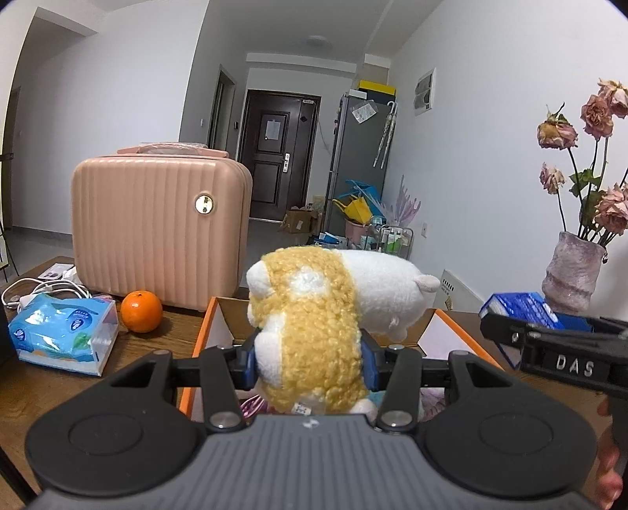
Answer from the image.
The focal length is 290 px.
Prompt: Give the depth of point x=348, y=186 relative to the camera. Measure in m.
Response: ~2.81 m

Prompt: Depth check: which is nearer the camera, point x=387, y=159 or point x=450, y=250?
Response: point x=450, y=250

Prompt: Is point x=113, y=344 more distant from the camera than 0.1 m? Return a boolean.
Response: true

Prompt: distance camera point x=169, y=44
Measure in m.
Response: ~1.93 m

